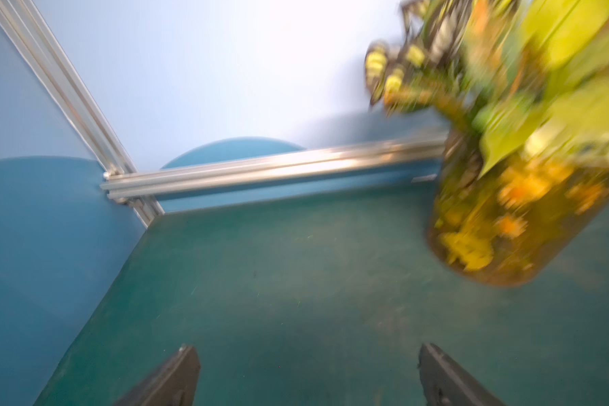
<question>Compute the distance between the fingertips and the vase at (508, 217). Round it. Answer in a sentence.</question>
<answer>It's 24cm.</answer>
